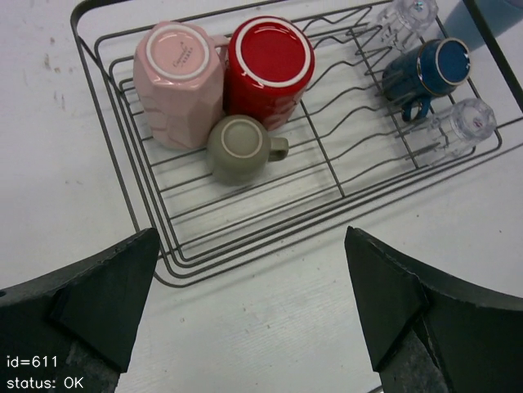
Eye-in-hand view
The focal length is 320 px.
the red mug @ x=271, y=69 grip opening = 8cm.
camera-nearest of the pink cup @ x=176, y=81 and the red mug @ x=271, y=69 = The pink cup.
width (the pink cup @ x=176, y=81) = 7cm.
